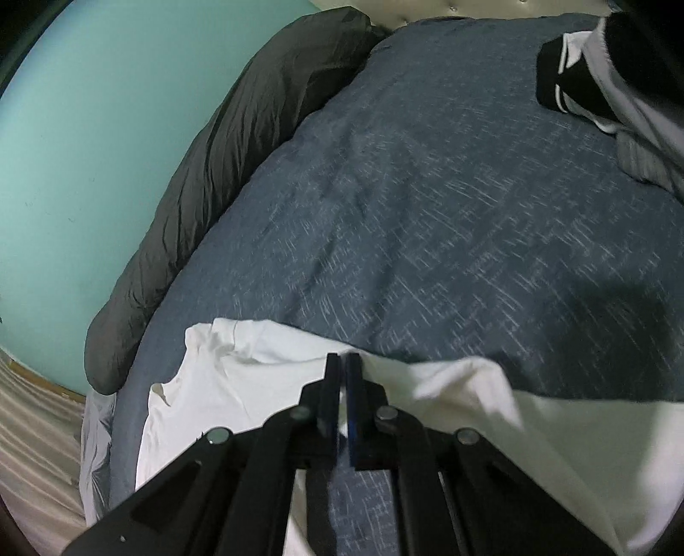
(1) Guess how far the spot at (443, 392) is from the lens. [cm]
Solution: 10.8 centimetres
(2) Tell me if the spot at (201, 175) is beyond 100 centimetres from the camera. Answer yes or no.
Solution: no
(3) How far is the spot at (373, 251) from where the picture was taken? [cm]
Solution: 20.4 centimetres
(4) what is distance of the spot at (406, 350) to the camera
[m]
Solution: 0.145 metres
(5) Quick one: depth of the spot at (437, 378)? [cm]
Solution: 11.1 centimetres
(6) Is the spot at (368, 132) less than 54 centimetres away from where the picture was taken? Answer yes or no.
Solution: yes
